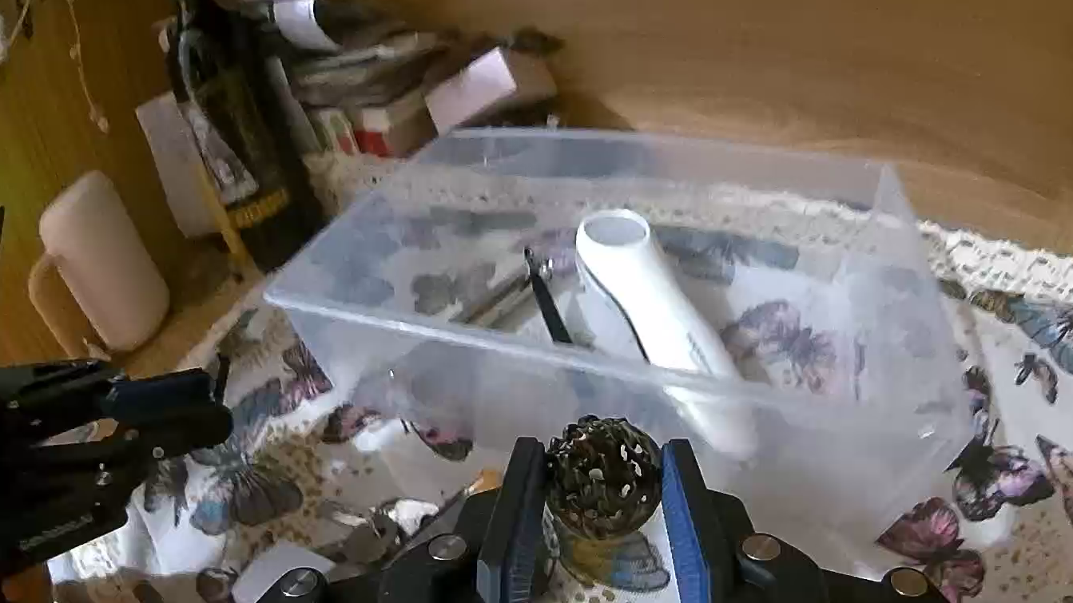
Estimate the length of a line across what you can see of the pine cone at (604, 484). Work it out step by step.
Real size ≈ 3.1 cm
Endpoints: (604, 418), (604, 539)
Apparent size = 539 − 418 = 121 px
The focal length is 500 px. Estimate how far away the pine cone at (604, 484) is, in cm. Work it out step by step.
Distance from the camera = focal length × real size / apparent size = 500 × 3.1 / 121 = 12.8 cm
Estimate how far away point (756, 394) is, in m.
0.121
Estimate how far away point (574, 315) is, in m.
0.249
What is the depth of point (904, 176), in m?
0.302
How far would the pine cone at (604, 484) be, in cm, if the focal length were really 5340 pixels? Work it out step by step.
Distance from the camera = focal length × real size / apparent size = 5340 × 3.1 / 121 = 136.8 cm
